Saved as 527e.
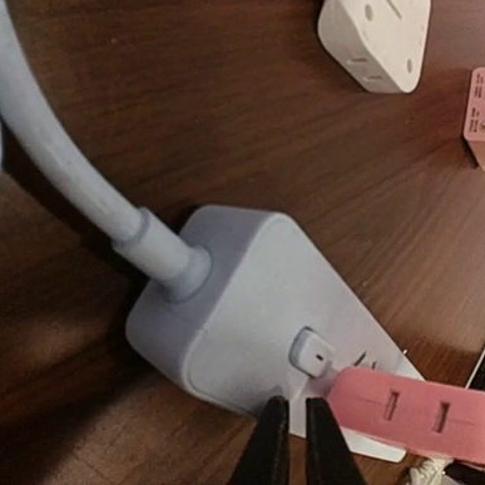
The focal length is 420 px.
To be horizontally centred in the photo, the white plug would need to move left.
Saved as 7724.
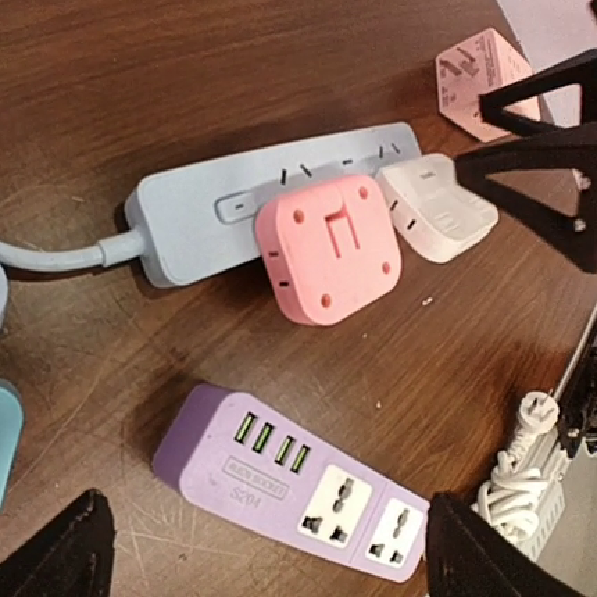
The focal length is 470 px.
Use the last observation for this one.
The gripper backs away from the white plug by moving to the left.
